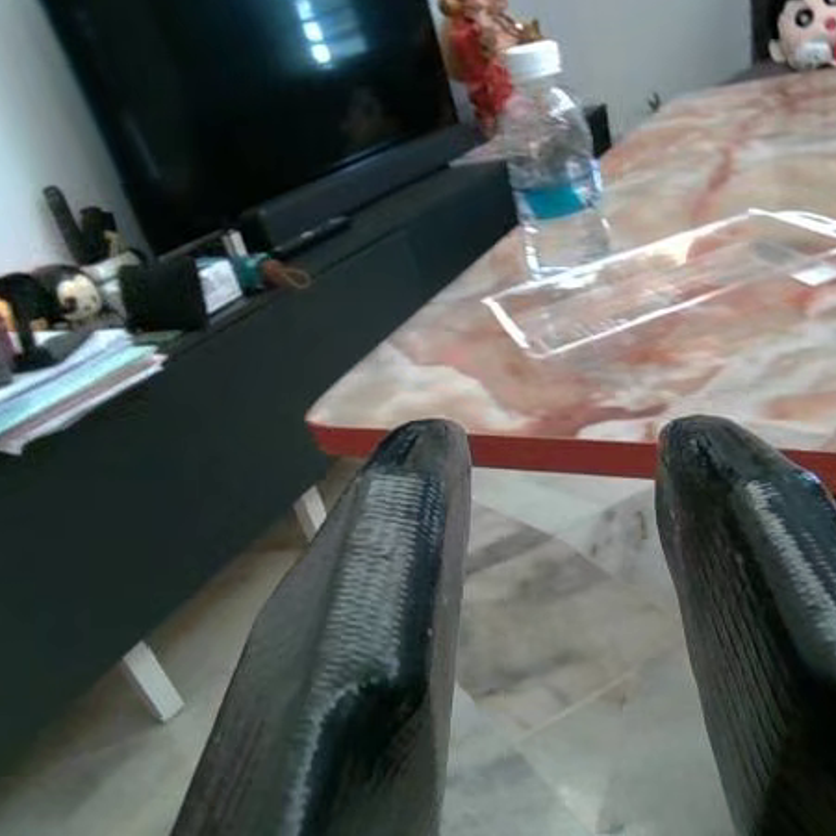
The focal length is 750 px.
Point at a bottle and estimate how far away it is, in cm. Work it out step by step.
Pixel: (555, 178)
Endpoints: (528, 45), (572, 265)
Apparent size = √((572 − 528)² + (265 − 45)²) = 224 px
Actual size ≈ 12.7 cm
Distance from the camera = focal length × actual size ÷ apparent size = 750 × 12.7 ÷ 224 = 42.5 cm
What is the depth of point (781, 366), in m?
0.33
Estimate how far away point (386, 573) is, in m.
0.06
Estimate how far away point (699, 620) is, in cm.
8.4
